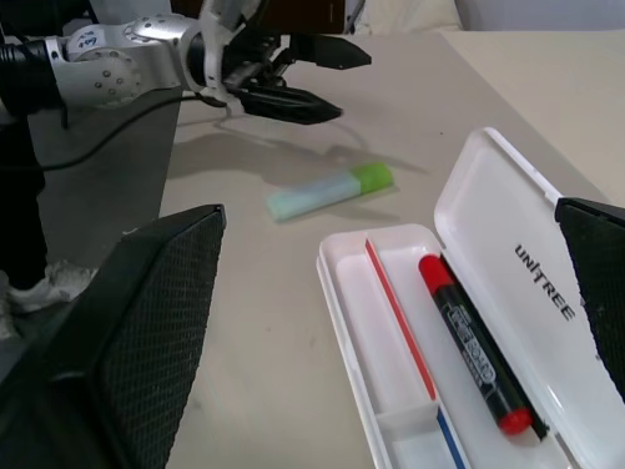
Operator: How wide is the red marker at [473, 338] where the fingers would close on it? Round it. Don't use digits.
Robot: Two centimetres.
Operator: How far does the camera sit from the red marker at [473, 338]? Round it. Don't use digits.
Robot: Twenty-nine centimetres.
Operator: What is the length of the red marker at [473, 338] at its widest or tallest, whichever is longer? Round it. Don't use digits.
Robot: Twelve centimetres.
